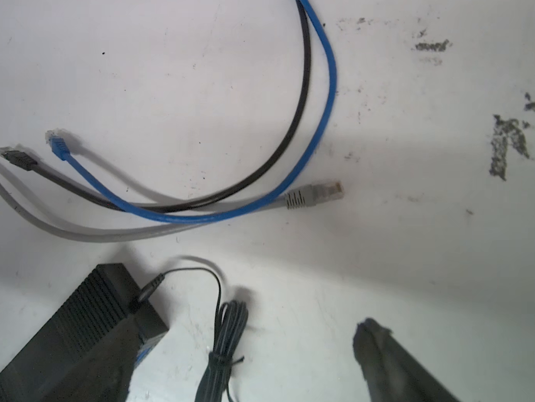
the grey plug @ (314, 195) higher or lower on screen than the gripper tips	higher
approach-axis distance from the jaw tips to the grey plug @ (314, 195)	4.3 inches
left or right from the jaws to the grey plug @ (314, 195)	right
